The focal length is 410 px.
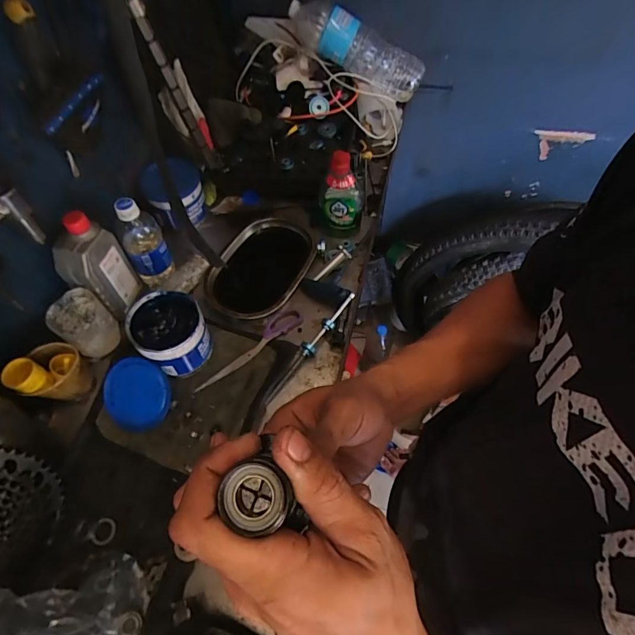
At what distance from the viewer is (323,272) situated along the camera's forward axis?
2.269 feet

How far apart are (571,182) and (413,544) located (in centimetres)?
103.8

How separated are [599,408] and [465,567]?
0.753 feet

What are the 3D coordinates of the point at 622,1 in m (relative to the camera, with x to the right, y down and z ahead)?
(0.574, -0.595, 0.771)

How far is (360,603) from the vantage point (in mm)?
168

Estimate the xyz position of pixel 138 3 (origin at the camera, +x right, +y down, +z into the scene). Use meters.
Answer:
(-0.245, -0.431, 0.562)

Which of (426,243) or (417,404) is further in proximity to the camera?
(426,243)

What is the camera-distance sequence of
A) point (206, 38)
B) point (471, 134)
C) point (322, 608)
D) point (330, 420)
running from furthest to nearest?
point (471, 134)
point (206, 38)
point (330, 420)
point (322, 608)

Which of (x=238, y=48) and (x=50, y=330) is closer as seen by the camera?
(x=50, y=330)

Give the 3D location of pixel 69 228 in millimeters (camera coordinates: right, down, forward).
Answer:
(-334, -120, 552)

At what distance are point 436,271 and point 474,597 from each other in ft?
3.19

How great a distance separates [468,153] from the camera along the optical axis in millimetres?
1073

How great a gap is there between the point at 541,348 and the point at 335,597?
202 millimetres

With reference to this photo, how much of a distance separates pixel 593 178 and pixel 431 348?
0.99m

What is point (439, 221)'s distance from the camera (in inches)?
50.20

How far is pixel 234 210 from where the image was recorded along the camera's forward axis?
78.2 centimetres

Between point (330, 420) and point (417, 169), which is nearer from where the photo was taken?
point (330, 420)

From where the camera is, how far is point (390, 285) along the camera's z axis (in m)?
1.38

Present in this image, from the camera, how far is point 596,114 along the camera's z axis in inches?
37.61

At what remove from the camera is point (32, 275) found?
56.6 cm

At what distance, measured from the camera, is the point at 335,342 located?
622 mm

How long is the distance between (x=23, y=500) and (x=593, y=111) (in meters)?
1.29

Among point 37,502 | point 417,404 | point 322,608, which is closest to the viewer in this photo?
point 322,608
